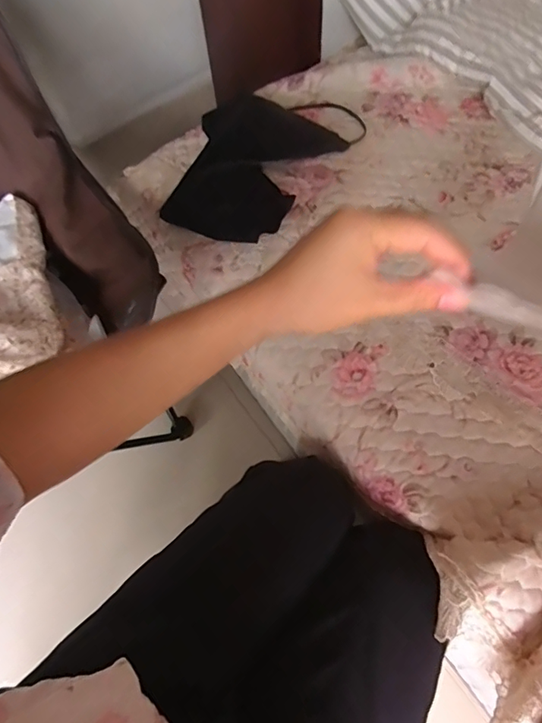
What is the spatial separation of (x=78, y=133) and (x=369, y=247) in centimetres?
95.9

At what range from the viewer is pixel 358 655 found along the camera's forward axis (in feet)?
1.282

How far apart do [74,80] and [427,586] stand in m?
1.031

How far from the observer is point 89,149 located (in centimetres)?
103.4

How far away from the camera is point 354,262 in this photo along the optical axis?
0.867ft

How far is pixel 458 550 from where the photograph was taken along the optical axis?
41.2cm

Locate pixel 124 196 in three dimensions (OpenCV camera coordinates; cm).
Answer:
(-21.7, -24.5, 69.8)

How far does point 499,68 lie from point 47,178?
2.059 ft

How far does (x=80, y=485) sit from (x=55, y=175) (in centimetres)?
47.0

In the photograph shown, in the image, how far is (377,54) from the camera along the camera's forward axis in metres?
0.733

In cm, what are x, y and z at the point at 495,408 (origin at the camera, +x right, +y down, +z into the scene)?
(22.6, 4.7, 47.4)

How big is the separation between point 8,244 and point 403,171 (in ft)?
1.729

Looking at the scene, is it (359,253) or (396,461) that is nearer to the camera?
(359,253)

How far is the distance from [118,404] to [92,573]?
58.3 cm

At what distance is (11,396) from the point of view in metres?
0.278

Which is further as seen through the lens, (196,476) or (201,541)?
(196,476)

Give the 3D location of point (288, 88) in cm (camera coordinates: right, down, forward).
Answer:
(2.6, -40.8, 70.4)

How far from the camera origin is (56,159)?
632mm

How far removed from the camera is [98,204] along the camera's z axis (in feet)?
1.942

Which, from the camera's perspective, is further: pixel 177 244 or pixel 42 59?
pixel 42 59

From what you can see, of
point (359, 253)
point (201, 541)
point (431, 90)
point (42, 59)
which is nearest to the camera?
point (359, 253)

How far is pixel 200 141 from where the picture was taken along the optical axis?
26.66 inches

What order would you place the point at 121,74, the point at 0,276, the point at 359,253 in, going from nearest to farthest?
the point at 359,253, the point at 0,276, the point at 121,74
